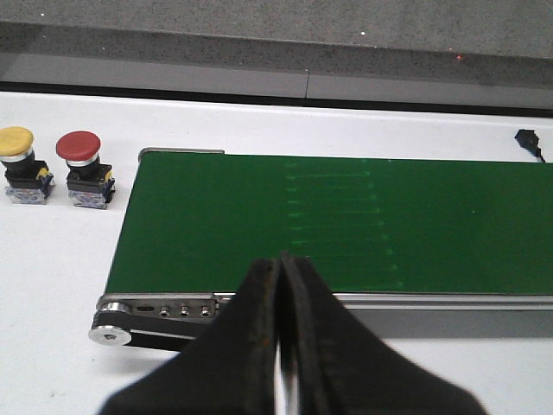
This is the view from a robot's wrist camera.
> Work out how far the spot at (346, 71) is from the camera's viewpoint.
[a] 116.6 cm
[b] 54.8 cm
[b] 54.8 cm
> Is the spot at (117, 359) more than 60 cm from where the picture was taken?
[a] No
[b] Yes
[a] No
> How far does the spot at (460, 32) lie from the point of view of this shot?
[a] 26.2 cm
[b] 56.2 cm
[b] 56.2 cm
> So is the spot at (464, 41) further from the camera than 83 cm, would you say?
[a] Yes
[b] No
[b] No
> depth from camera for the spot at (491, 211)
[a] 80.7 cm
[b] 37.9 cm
[b] 37.9 cm
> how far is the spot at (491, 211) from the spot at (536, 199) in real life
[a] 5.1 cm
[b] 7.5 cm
[a] 5.1 cm
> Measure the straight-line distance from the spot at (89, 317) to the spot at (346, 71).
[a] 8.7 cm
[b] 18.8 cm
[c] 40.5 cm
[c] 40.5 cm
